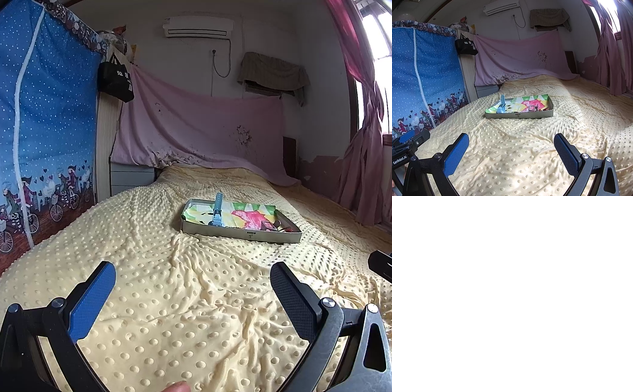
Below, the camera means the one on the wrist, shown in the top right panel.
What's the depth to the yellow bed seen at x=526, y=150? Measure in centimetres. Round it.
25 cm.
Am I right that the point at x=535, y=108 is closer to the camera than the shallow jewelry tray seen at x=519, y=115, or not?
Nope.
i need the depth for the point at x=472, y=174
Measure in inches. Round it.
7 in.
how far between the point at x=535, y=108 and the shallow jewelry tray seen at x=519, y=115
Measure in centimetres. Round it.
14 cm.
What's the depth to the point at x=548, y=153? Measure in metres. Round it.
0.23 m.
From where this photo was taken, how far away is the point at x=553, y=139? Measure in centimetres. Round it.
28 cm.
